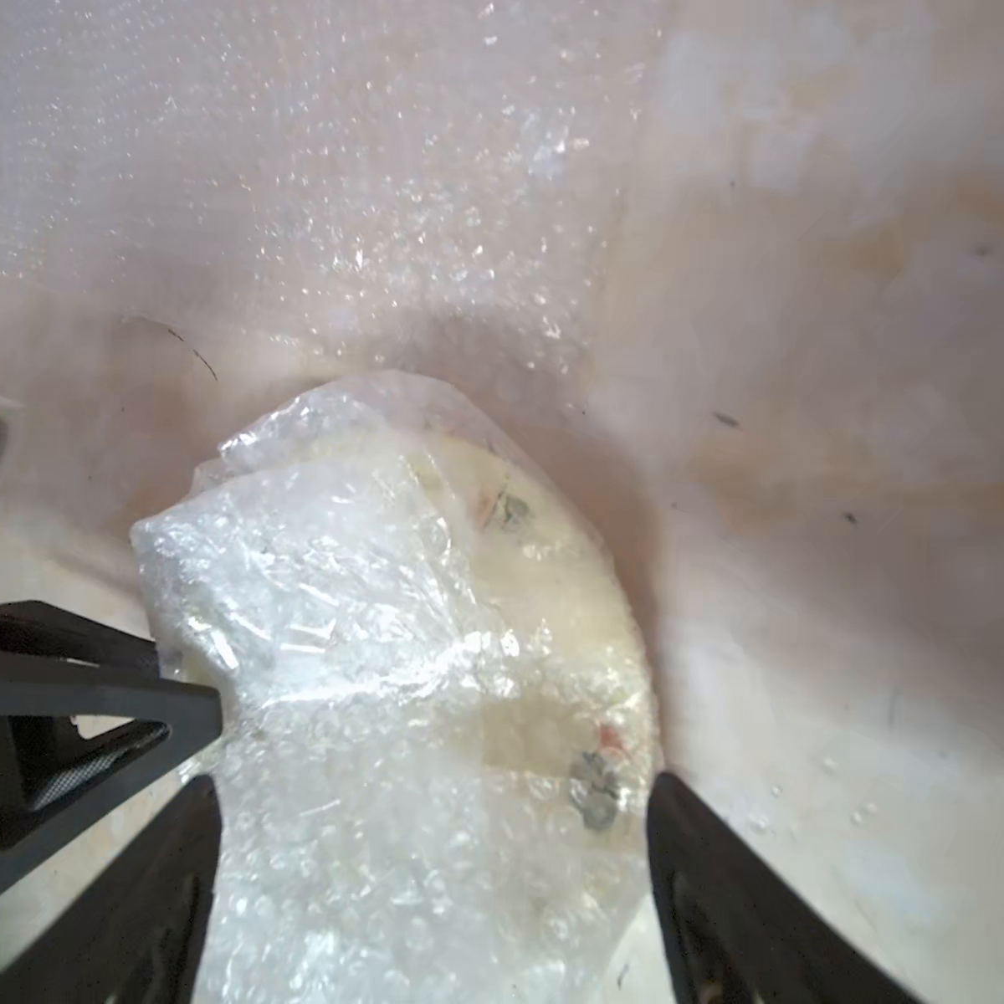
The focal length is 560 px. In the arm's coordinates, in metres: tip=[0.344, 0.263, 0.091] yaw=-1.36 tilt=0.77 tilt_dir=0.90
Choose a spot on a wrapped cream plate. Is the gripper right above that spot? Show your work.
Wrapped cream plate: pixel (540, 627)
Spot straight below the gripper: (550, 724)
Offset right in the picture ≈ 0.000 m
Offset up in the picture ≈ 0.024 m
Picture right, in the arm's axes = (cos(yaw), sin(yaw)) = (cos(-1.36), sin(-1.36)) = (0.209, -0.978)
Picture up, in the arm's axes = (-sin(yaw), cos(yaw)) = (0.978, 0.209)
Move = offset right * picture right + offset up * picture up = 0.000 * (0.209, -0.978) + 0.024 * (0.978, 0.209) = (0.023, 0.005) m
Goal = tip + move = (0.344, 0.263) + (0.023, 0.005) = (0.367, 0.268) m
Length of the move = sqrt(0.023^2 + 0.005^2) = 0.024 m
Lined up (within 0.02 m)? 0.024 >= 0.02, so no
